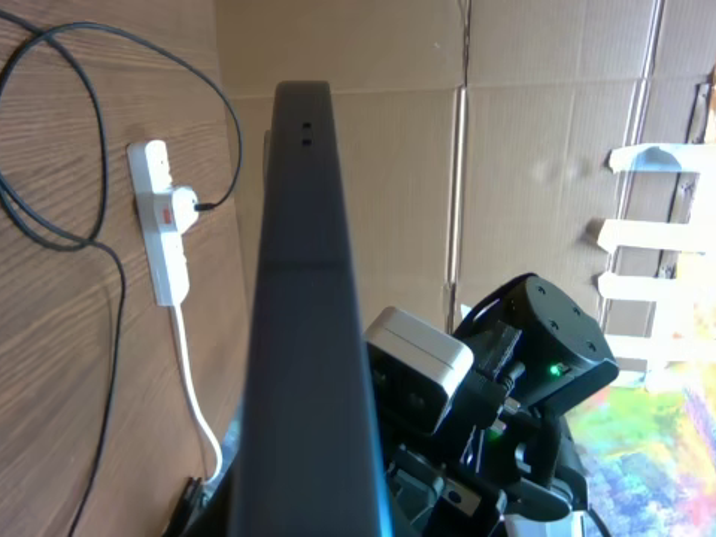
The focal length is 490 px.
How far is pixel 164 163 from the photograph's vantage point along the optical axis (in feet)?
1.876

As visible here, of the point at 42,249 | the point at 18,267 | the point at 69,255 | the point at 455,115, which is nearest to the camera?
the point at 18,267

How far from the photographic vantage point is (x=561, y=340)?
257 millimetres

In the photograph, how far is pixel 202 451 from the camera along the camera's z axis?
75.2cm

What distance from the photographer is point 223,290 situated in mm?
874

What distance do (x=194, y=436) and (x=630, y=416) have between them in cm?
95.6

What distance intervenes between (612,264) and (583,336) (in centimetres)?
81.0

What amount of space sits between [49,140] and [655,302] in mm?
1079

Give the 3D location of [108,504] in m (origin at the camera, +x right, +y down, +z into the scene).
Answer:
(-0.260, 0.247, 0.479)

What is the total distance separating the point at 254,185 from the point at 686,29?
2.584 feet

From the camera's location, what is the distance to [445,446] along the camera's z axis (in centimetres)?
22.3

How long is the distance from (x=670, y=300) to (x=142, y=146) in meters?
1.015

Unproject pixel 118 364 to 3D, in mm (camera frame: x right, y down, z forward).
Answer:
(-262, 105, 507)

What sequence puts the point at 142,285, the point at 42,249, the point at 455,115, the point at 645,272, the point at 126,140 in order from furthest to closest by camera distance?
1. the point at 645,272
2. the point at 455,115
3. the point at 142,285
4. the point at 126,140
5. the point at 42,249

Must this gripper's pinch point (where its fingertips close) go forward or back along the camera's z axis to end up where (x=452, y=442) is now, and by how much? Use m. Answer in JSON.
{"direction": "forward", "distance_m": 0.125}

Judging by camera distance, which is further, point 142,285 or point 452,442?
point 142,285

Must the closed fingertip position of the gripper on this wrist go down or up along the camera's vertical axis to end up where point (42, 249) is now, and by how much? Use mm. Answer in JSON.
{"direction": "up", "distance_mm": 50}

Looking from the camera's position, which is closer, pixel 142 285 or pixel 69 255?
pixel 69 255

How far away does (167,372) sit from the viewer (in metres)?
0.628

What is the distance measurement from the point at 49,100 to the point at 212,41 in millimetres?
503

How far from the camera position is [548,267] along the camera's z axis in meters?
1.002

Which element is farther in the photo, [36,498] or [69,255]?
[69,255]

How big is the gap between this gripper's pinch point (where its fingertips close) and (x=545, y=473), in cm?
25.0

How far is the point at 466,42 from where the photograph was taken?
2.824 feet

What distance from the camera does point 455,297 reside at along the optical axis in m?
1.031

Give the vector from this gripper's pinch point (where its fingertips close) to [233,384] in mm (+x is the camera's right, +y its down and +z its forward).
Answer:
(-231, 189, 822)

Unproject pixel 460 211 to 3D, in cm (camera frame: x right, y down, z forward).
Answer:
(19.5, -11.2, 96.5)
